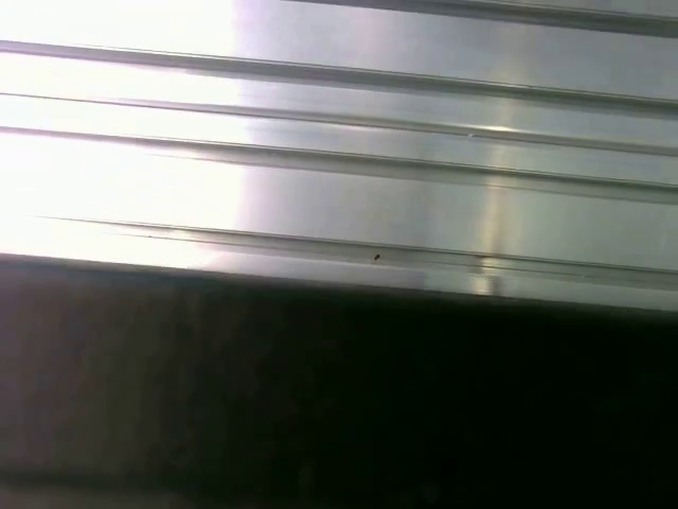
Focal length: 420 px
**How far apart are the spot at pixel <587, 125> and the spot at pixel <287, 216> in real space, point to point, in inches? Leave out the unit.**
5.5

**How far apart are the spot at pixel <314, 129> and the spot at pixel <305, 86> in real space, point to point, in inches? Leave out the unit.**
0.8

**How far apart are the spot at pixel <314, 423> and the spot at pixel <628, 30> in real space, point to point, in inches? Leave out the unit.**
8.5

**Camera-to-spot at pixel <314, 129> range, in inches? Leave out the unit.**
7.4

**depth of the spot at pixel <287, 216>
Give it in inches. Leave out the unit.**
7.3

**How far back from the lens is the spot at pixel <355, 168>, in inches? Leave out the unit.**
7.4

**What depth does the camera see the spot at pixel <305, 86> at, in inches? Leave out the unit.**
7.3

**Camera-wise, the spot at pixel <628, 30> or the spot at pixel <314, 423>, which is closer?**
spot at pixel <314, 423>

